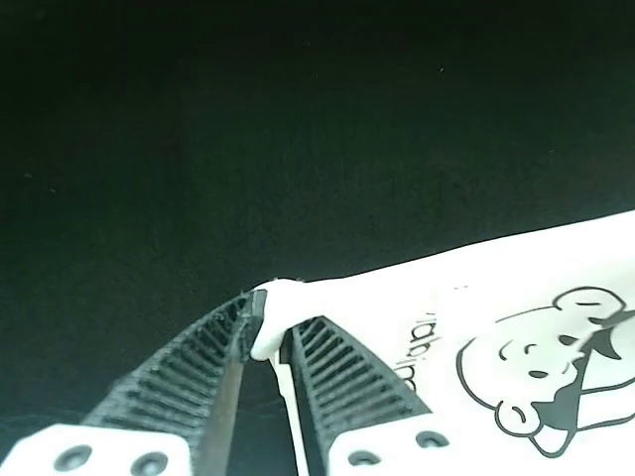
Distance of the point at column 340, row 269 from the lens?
Approx. 10.0 inches.
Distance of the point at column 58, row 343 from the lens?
Approx. 10.3 inches.
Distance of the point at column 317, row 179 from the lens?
Approx. 10.3 inches.
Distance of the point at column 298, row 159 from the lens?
Approx. 10.4 inches.
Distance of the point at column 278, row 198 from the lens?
Approx. 10.3 inches.
